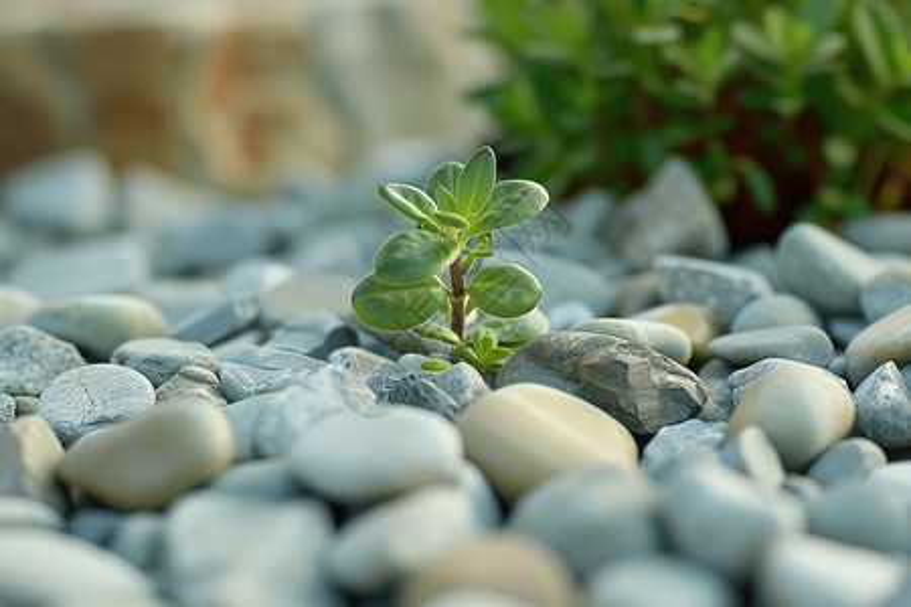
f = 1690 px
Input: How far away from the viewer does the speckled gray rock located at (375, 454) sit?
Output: about 38.9 cm
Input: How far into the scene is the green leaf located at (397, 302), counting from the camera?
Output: about 46.4 cm
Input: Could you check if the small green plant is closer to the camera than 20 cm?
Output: no
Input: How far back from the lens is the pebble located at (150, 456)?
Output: about 41.1 cm
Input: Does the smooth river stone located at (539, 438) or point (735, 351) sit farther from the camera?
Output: point (735, 351)
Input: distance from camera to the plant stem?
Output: about 47.7 cm
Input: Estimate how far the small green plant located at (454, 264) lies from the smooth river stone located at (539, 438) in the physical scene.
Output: about 7.3 cm
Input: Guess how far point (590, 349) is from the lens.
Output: about 47.0 cm
